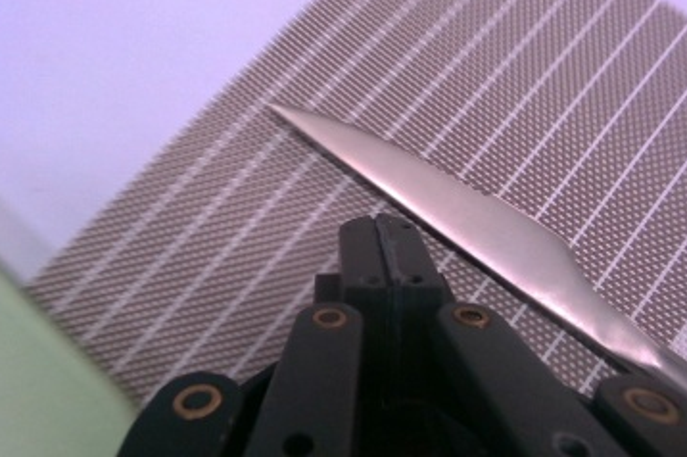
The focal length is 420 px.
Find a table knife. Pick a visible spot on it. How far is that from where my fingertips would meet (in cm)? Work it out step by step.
Where the fingertips would meet: pixel (368, 250), depth ≈ 11.2 cm
Table knife: pixel (467, 212), depth ≈ 12.2 cm
Forward = object depth - fingertip depth = 12.2 - 11.2 = 1.0 cm
Right of the fingertips ≈ 3.0 cm
Down from the fingertips ≈ -1.1 cm
Straight-line distance = sqrt(forward^2 + right^2 + down^2) = sqrt(1.0^2 + 3.0^2 + (-1.1)^2) = 3.3 cm
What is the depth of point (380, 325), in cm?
7.8
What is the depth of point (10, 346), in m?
0.114
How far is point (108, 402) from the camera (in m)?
0.111
